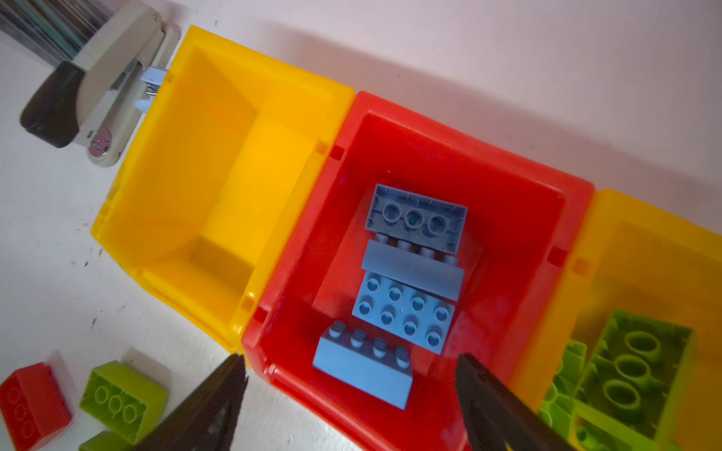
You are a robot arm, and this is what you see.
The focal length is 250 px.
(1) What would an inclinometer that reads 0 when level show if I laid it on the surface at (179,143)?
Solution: 90 degrees.
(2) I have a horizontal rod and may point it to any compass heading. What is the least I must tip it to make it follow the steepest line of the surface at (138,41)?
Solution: 84 degrees.
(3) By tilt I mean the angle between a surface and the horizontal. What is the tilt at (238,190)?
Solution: 1 degree.
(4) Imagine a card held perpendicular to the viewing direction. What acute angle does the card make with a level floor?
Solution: 10 degrees.
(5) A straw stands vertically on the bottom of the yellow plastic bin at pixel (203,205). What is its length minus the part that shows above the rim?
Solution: 7.6 centimeters.
